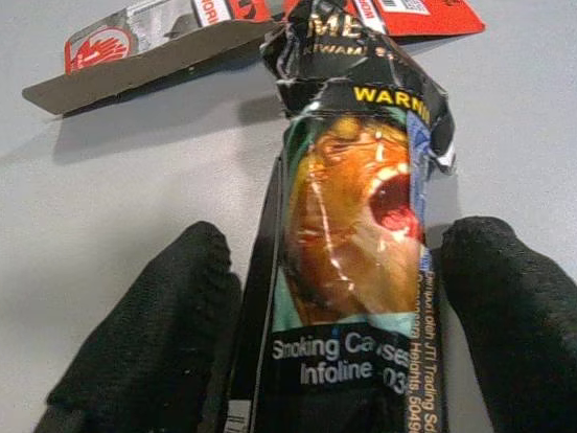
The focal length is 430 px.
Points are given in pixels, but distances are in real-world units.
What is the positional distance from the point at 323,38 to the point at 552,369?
0.265 ft

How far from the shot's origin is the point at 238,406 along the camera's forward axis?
79 millimetres

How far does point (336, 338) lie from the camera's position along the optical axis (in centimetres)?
7.2

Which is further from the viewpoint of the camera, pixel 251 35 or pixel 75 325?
pixel 251 35

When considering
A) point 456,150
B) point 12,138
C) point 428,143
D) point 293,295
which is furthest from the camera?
point 12,138

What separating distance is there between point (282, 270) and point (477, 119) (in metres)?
0.082

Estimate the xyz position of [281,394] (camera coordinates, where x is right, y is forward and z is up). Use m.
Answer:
(-0.001, 0.073, -0.031)

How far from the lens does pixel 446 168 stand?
0.369 feet

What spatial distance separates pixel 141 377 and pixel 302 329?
0.027 meters

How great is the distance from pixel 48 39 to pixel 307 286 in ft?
0.569

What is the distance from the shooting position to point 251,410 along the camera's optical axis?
0.076m

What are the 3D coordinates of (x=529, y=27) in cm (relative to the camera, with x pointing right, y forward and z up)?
(8.3, 14.0, 6.5)

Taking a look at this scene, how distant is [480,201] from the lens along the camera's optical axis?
10.8 cm

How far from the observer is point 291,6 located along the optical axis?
0.144 metres

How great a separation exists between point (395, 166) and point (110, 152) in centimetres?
9.9

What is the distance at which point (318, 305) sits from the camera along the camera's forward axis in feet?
0.242

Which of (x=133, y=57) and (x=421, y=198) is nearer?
(x=421, y=198)

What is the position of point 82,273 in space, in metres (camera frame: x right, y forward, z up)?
(-0.057, 0.117, -0.016)

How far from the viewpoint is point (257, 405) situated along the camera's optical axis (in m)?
0.076

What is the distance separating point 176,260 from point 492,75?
0.370 ft

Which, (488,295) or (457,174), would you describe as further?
(457,174)

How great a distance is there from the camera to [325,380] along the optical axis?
0.232 feet

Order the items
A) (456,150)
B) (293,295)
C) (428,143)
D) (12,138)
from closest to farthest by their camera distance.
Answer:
(293,295) → (428,143) → (456,150) → (12,138)
